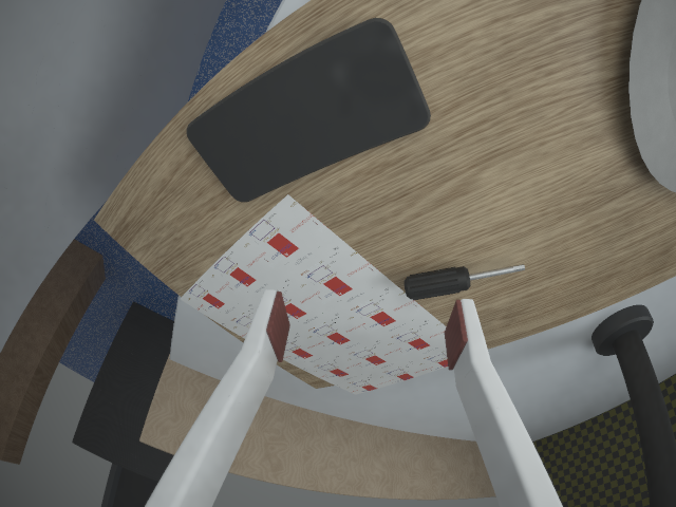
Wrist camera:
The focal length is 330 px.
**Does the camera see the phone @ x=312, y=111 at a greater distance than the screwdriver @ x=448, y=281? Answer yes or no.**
No

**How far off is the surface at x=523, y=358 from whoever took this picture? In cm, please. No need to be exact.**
37 cm

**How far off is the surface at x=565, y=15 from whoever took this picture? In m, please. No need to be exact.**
0.12 m

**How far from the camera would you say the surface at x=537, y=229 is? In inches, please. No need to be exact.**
9 in

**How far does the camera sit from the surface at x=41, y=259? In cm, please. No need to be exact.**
41 cm

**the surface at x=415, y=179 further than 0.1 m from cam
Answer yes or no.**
Yes

